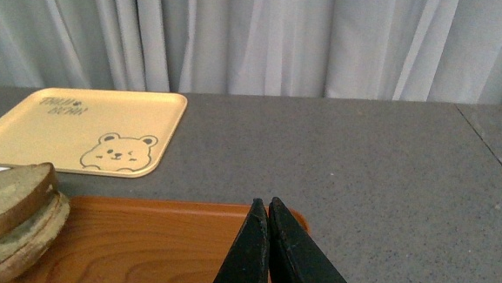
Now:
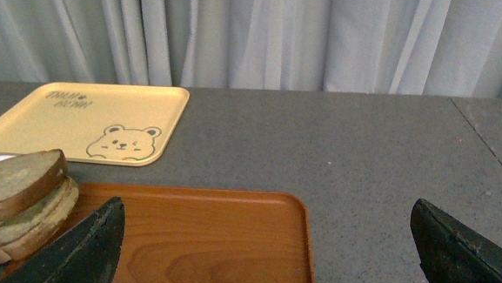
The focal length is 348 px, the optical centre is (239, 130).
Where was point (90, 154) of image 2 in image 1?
[84, 164]
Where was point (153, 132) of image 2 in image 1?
[149, 141]
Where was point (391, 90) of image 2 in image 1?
[394, 97]
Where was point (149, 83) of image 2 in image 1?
[146, 88]
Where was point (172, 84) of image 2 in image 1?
[170, 89]
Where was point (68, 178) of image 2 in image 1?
[58, 194]
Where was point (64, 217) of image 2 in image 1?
[54, 236]
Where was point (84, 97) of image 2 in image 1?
[79, 103]
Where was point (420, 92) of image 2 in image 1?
[424, 99]
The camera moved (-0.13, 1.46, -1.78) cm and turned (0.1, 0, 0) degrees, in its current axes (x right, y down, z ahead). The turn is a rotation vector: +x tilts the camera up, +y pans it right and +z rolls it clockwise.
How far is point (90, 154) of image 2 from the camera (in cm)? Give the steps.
Same point in image 1: (84, 164)
Lens distortion: small
Corrected for the turn = (84, 164) rotated by (-0.1, 0, 0) degrees = (84, 165)
Disparity in y = 165 - 154 = 11 px
Pixels from centre = 165 - 130 = 35 px
Depth = (focal length · move down - pixels from centre · move ahead) / disparity = (348 · 1.46 - 35 · (-1.78)) / 11 = (508.08 - (-62.3)) / 11 = 570.38 / 11 = 51.9 cm
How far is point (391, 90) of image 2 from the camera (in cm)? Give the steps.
Same point in image 1: (394, 97)
Lens distortion: small
Corrected for the turn = (394, 97) rotated by (-0.1, 0, 0) degrees = (394, 98)
Disparity in y = 98 - 90 = 8 px, too small to triangulate
Estimated depth ≈ 64.6 cm
